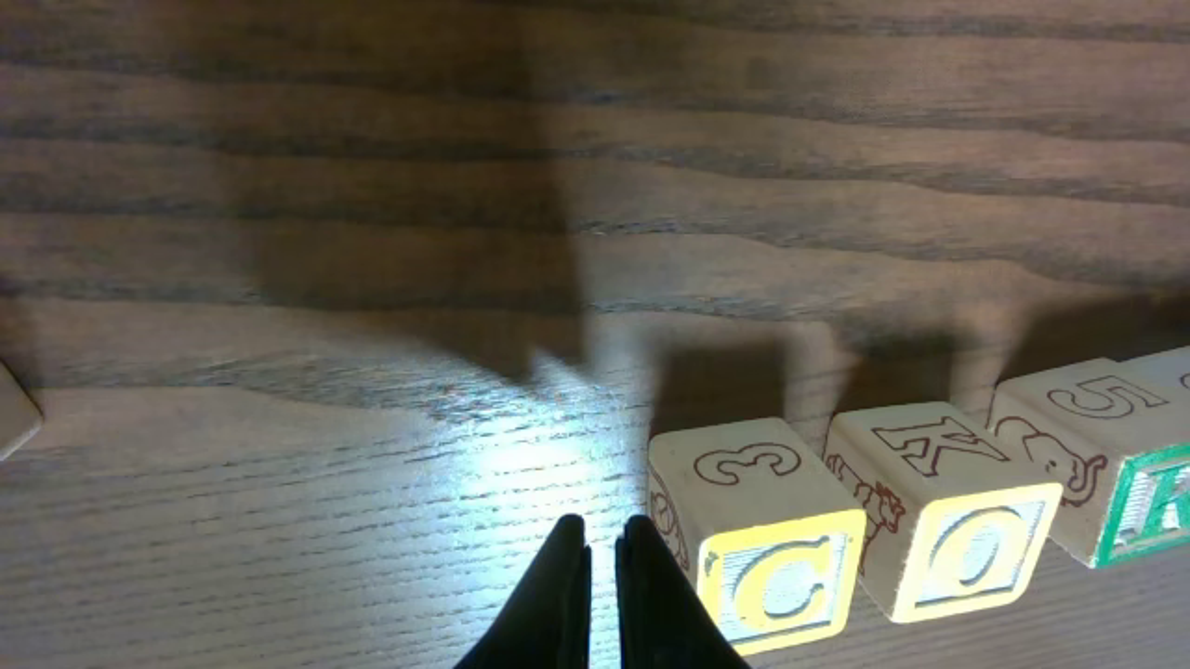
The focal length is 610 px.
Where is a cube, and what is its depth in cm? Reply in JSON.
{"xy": [757, 519], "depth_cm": 9.8}
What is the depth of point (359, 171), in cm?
9.2
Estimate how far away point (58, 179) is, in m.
0.084
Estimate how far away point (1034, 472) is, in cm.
11.0
